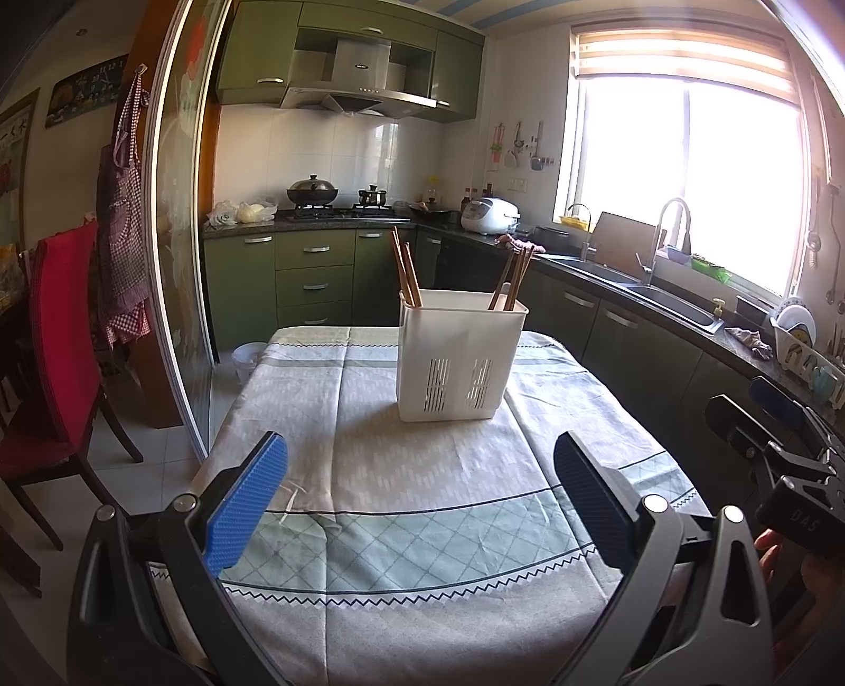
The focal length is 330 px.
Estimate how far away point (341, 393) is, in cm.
44.4
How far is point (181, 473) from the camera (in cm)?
96.1
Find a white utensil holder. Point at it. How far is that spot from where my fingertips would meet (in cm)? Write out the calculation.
Where the fingertips would meet: at (419, 430), depth ~ 13.1 cm
White utensil holder: at (456, 346), depth ~ 35.9 cm
Ahead = object depth - fingertip depth = 35.9 - 13.1 = 22.8 cm
Right of the fingertips ~ 4.0 cm
Down from the fingertips ~ -3.4 cm
Distance = sqrt(ahead**2 + right**2 + down**2) = sqrt(22.8**2 + 4.0**2 + (-3.4)**2) = 23.4 cm
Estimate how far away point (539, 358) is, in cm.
60.3
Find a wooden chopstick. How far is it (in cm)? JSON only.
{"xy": [418, 301], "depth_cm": 35.0}
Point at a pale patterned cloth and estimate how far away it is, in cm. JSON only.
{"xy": [426, 553], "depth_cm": 24.4}
